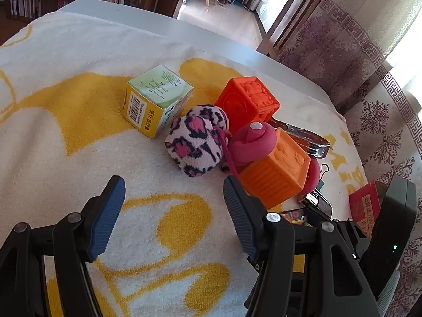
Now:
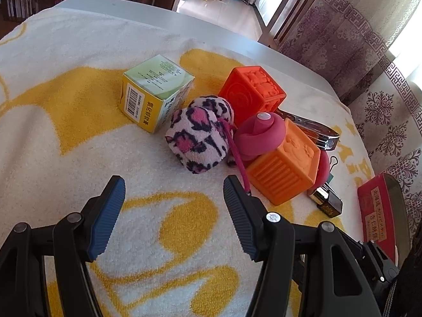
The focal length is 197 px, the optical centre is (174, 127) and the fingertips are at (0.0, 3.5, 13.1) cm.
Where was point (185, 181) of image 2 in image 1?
[182, 183]
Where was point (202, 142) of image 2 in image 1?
[199, 148]
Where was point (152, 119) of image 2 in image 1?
[152, 126]
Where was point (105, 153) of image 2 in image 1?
[109, 155]
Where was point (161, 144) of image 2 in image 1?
[160, 149]
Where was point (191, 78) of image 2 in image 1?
[190, 88]
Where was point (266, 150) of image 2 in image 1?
[258, 157]
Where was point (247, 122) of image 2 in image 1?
[241, 130]
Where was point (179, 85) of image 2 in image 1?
[179, 94]
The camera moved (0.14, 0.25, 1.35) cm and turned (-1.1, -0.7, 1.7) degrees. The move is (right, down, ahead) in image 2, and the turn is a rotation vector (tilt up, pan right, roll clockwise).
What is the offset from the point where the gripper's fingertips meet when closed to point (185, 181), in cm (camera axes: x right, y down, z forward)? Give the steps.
Match in image 1: (182, 183)
Lens distortion: small
With the camera's turn undone = (182, 183) rotated by (1.1, 0.7, -1.7) degrees = (186, 179)
Shift in y = 179 - 181 = -2 px, too small to triangulate
Depth by eye ~ 16.1 cm
Right of the camera = (x - centre x) * depth / focal length = (185 - 174) * 16.1 / 197 = 0.9 cm
Down from the camera = (y - centre y) * depth / focal length = (181 - 127) * 16.1 / 197 = 4.4 cm
From the fingertips = (right, down, depth) - fingertips = (0.9, 4.4, 16.1) - (0.0, 3.5, 13.1) = (0.9, 0.9, 3.0) cm
If I closed now, would that point be between the fingertips? no
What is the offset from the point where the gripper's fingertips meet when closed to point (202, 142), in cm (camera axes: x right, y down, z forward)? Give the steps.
Match in image 1: (199, 148)
Lens distortion: small
With the camera's turn undone = (199, 148) rotated by (1.1, 0.7, -1.7) degrees = (202, 143)
Shift in y = 143 - 142 = 1 px, too small to triangulate
Depth by eye ~ 14.1 cm
Right of the camera = (x - centre x) * depth / focal length = (202 - 174) * 14.1 / 197 = 2.0 cm
Down from the camera = (y - centre y) * depth / focal length = (142 - 127) * 14.1 / 197 = 1.1 cm
From the fingertips = (right, down, depth) - fingertips = (2.0, 1.1, 14.1) - (0.0, 3.5, 13.1) = (2.0, -2.4, 1.0) cm
If I closed now, would that point be between the fingertips? no
